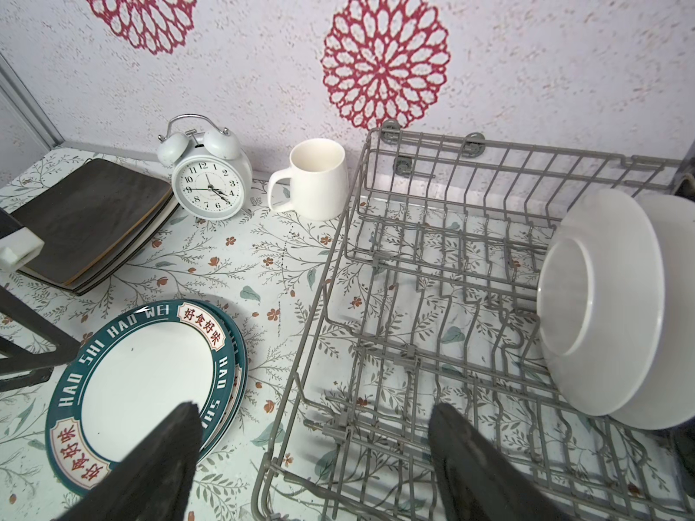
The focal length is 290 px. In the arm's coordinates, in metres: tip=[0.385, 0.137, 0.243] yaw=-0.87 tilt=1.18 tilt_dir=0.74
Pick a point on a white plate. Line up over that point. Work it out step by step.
White plate: at (601, 277)
Spot straight below the gripper: (334, 487)
Offset right in the image ~ 0.216 m
Offset up in the image ~ 0.118 m
Image right, in the arm's axes = (cos(yaw), sin(yaw)) = (cos(-0.87), sin(-0.87)) = (0.645, -0.764)
Image up, in the arm's axes = (-sin(yaw), cos(yaw)) = (0.764, 0.645)
Move = offset right * image right + offset up * image up = 0.216 * (0.645, -0.764) + 0.118 * (0.764, 0.645) = (0.229, -0.089) m
New position = tip + move = (0.385, 0.137) + (0.229, -0.089) = (0.614, 0.048) m
Distance to move = sqrt(0.229**2 + (-0.089)**2) = 0.246 m
Lined up before the move (within 0.02 m)? 0.246 >= 0.02, so no
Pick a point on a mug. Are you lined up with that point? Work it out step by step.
Mug: at (323, 201)
Spot straight below the gripper: (334, 487)
Offset right in the image ~ -0.006 m
Offset up in the image ~ 0.318 m
Image right, in the arm's axes = (cos(yaw), sin(yaw)) = (cos(-0.87), sin(-0.87)) = (0.645, -0.764)
Image up, in the arm's axes = (-sin(yaw), cos(yaw)) = (0.764, 0.645)
Move = offset right * image right + offset up * image up = -0.006 * (0.645, -0.764) + 0.318 * (0.764, 0.645) = (0.239, 0.210) m
New position = tip + move = (0.385, 0.137) + (0.239, 0.210) = (0.624, 0.347) m
Distance to move = sqrt(0.239**2 + 0.210**2) = 0.318 m
Lined up (within 0.02 m)? 0.318 >= 0.02, so no
